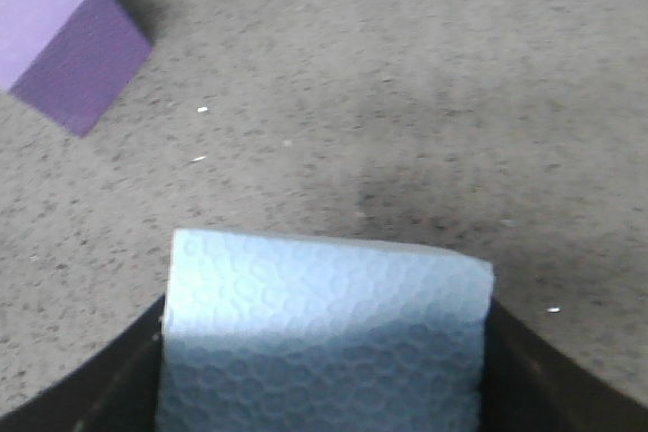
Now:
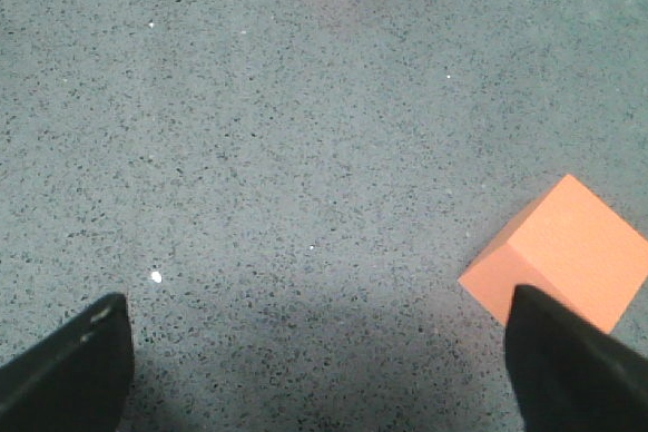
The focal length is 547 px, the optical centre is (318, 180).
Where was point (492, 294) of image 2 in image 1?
out of view
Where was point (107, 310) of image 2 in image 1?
on the gripper
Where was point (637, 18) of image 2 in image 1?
out of view
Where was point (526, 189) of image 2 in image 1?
out of view
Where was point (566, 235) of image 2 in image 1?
out of view
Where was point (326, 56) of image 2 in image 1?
out of view
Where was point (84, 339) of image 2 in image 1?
on the gripper
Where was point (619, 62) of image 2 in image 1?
out of view
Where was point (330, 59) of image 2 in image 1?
out of view
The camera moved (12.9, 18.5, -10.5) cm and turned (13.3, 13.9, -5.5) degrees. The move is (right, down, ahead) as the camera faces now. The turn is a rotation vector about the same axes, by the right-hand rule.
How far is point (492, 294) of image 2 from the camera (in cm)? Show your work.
Same point in image 1: out of view, so can't triangulate
Depth by eye ≈ 29.7 cm
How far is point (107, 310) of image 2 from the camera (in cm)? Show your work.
Same point in image 1: it moves with the camera, so can't triangulate
Depth by eye ≈ 10.3 cm
